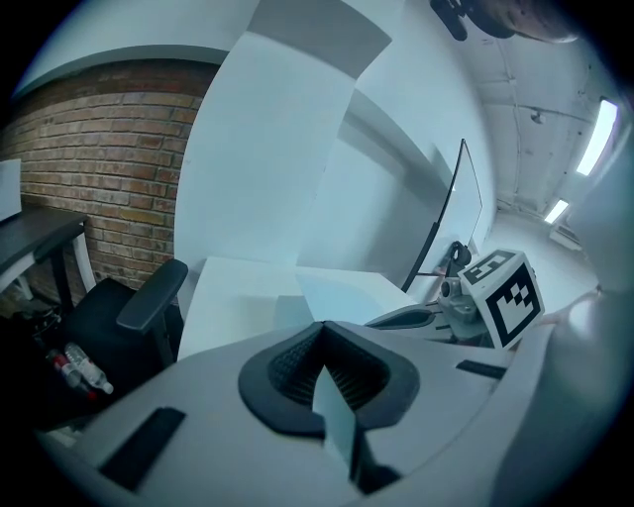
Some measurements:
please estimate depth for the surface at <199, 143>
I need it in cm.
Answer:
approximately 27.9 centimeters
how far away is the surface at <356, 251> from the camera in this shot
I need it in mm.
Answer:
approximately 933 millimeters
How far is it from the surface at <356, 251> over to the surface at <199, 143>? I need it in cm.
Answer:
approximately 90.1 centimeters
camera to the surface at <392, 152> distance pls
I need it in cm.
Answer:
approximately 74.2 centimeters
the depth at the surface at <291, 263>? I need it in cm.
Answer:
approximately 54.7 centimeters
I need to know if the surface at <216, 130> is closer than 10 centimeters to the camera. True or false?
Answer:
false
